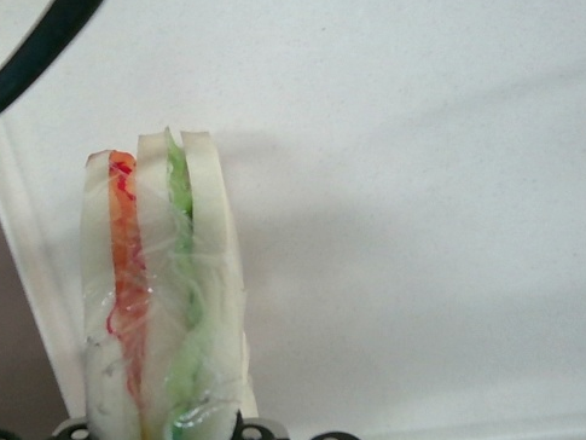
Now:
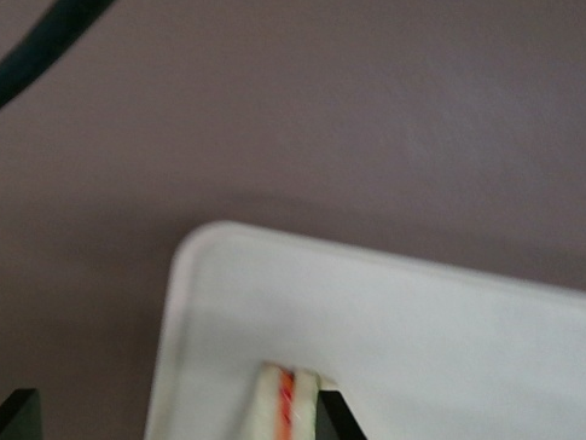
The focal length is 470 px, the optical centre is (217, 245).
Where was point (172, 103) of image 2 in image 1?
out of view
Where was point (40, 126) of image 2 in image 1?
out of view
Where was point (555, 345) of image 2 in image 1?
out of view
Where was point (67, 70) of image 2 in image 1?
out of view
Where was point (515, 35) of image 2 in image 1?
out of view
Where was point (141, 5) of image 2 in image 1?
out of view
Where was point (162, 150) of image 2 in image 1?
out of view
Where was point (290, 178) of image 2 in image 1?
out of view
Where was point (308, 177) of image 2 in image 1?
out of view
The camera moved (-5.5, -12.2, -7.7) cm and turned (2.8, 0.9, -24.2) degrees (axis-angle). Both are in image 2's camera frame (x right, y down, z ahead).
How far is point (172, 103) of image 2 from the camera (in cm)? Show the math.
Same point in image 1: out of view, so can't triangulate
Estimated depth: about 28.0 cm
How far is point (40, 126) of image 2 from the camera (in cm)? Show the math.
Same point in image 1: out of view, so can't triangulate
Estimated depth: about 30.0 cm
